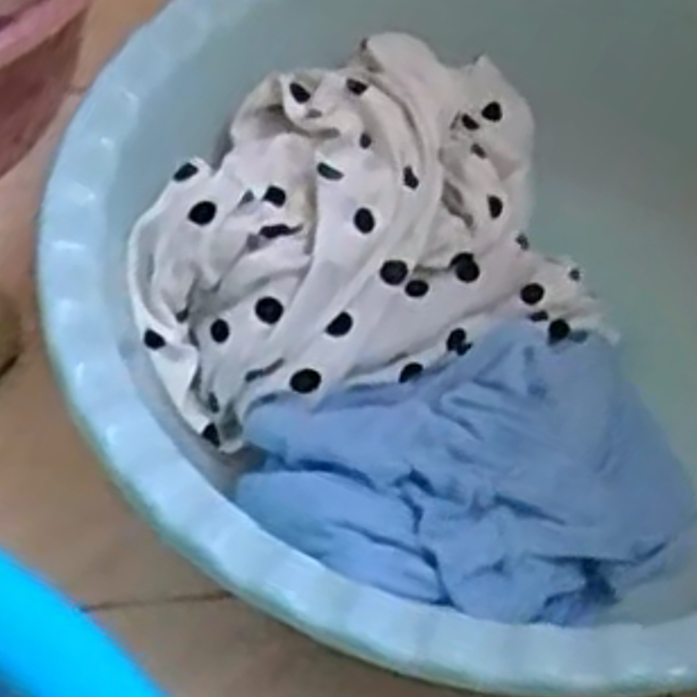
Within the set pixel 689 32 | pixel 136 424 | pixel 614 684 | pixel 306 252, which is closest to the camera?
pixel 614 684

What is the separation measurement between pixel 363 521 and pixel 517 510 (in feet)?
0.192

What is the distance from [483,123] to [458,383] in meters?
0.147

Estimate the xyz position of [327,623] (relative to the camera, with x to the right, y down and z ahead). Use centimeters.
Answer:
(-0.6, 8.6, 45.0)

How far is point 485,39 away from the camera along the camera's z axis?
65.9cm

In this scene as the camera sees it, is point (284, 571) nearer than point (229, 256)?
Yes

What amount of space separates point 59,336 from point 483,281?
7.63 inches

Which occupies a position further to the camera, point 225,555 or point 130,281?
point 130,281

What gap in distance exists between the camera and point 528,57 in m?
0.659

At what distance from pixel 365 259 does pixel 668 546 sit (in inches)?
7.00

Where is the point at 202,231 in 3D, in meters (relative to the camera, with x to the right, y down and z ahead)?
(-0.057, -0.046, 0.555)

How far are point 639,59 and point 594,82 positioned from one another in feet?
0.080

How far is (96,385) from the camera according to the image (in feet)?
1.617

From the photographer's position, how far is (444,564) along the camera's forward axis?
519mm

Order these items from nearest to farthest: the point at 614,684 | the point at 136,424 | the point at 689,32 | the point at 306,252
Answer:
the point at 614,684 → the point at 136,424 → the point at 306,252 → the point at 689,32

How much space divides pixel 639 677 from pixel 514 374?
14.8 centimetres

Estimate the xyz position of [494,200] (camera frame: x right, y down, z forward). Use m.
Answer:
(0.064, -0.065, 0.610)

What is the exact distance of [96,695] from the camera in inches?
15.21

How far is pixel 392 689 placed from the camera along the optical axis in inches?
22.77

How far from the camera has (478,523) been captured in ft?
1.726

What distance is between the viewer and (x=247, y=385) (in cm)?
57.3

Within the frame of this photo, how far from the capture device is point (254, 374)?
1.873ft
